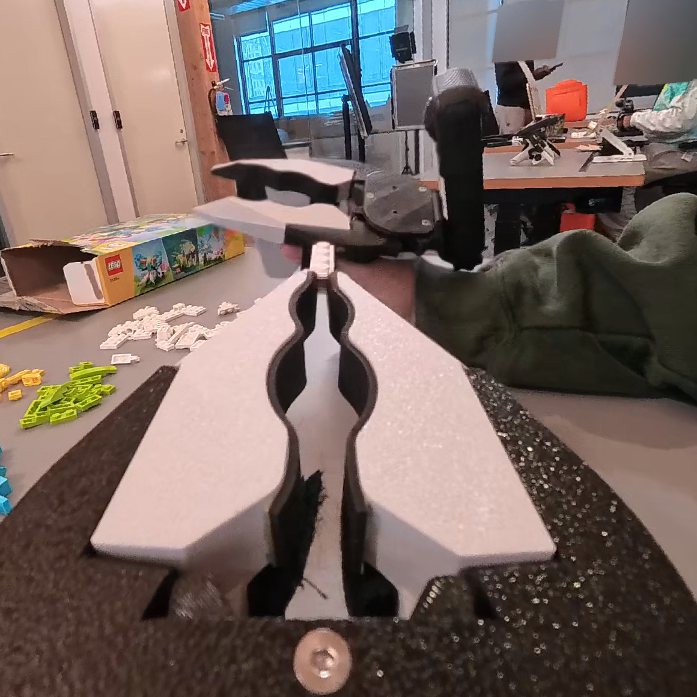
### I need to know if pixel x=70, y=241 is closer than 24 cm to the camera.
No

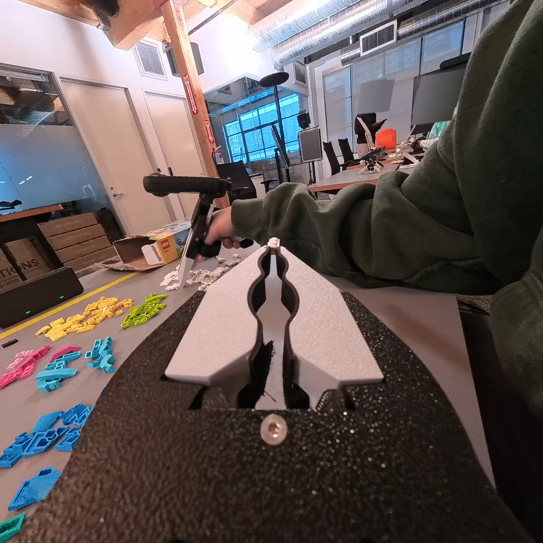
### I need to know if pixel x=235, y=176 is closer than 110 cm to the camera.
No

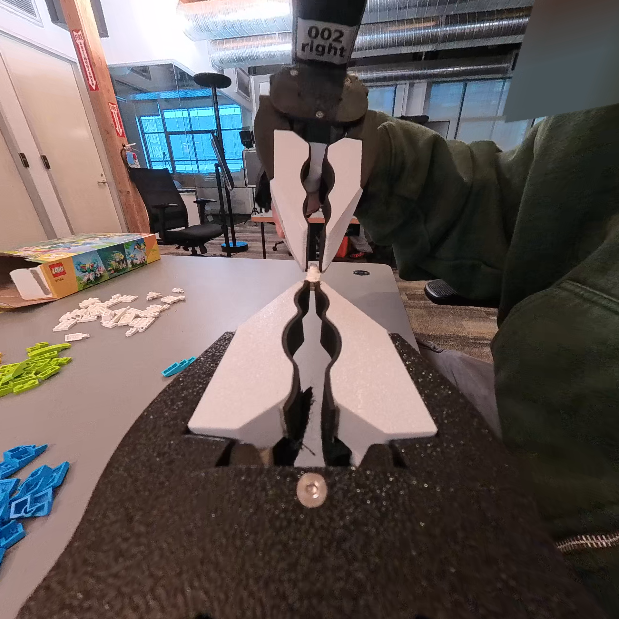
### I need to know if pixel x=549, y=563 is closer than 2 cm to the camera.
No

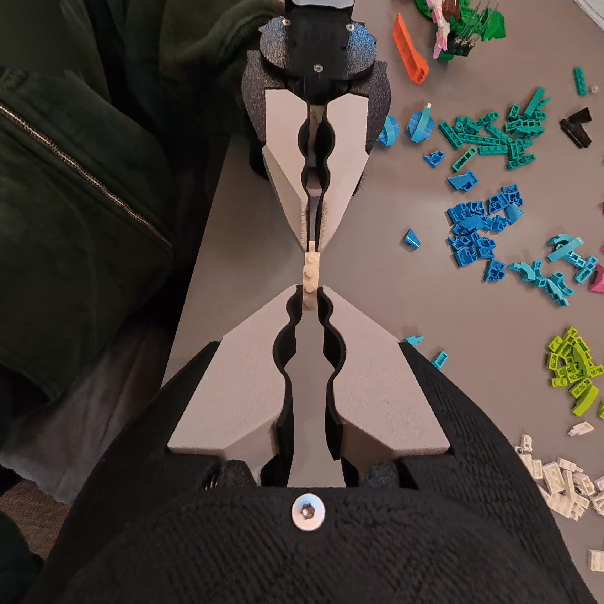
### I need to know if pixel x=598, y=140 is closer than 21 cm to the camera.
No

